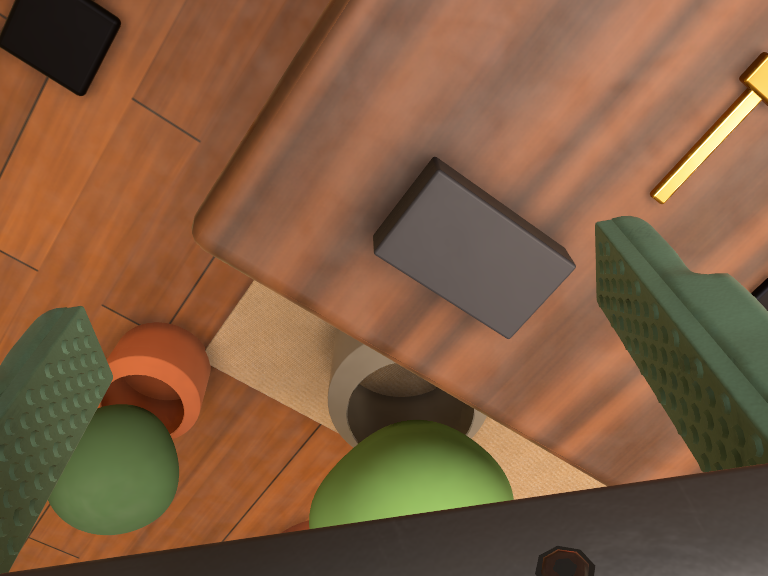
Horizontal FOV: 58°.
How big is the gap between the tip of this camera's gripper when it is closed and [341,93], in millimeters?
238

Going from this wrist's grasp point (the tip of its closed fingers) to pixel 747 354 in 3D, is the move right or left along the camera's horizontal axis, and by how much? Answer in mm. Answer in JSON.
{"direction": "right", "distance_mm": 60}

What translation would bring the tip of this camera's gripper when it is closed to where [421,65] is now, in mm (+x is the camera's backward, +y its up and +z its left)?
(-207, 119, -29)

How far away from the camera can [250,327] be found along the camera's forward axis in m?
1.278

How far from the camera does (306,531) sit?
6.5cm

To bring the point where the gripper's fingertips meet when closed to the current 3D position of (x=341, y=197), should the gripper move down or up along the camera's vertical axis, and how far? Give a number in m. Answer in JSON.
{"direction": "up", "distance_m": 0.055}

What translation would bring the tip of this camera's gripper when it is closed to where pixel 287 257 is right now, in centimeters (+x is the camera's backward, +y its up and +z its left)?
(-25.6, 2.1, 4.8)

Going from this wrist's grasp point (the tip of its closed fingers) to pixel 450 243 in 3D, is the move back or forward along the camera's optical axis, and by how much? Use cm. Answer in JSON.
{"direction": "forward", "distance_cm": 22.7}

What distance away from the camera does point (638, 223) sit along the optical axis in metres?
0.139

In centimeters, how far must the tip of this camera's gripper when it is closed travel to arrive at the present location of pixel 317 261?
26.1

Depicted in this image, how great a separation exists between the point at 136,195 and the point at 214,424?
0.495 m

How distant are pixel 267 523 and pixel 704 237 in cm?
132.0

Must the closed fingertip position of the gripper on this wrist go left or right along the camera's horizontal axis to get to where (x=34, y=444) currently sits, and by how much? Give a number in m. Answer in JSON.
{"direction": "left", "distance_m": 0.054}

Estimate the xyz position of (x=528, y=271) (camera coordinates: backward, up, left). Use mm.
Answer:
(-389, 9, -82)

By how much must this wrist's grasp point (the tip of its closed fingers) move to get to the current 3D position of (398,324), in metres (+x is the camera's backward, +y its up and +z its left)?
(-0.280, -0.020, -0.018)

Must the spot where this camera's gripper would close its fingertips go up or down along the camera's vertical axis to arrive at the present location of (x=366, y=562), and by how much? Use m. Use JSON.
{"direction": "down", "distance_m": 0.021}

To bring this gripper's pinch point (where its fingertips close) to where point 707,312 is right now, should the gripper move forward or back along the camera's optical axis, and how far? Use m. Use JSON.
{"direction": "back", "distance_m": 0.045}

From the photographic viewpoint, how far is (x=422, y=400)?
52.96 inches

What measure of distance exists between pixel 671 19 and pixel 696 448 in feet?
1.019

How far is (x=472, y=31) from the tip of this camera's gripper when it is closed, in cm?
24.7
